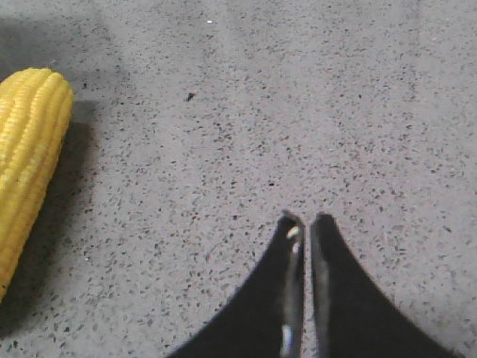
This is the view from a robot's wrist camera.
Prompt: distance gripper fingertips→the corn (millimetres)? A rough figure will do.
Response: 209 millimetres

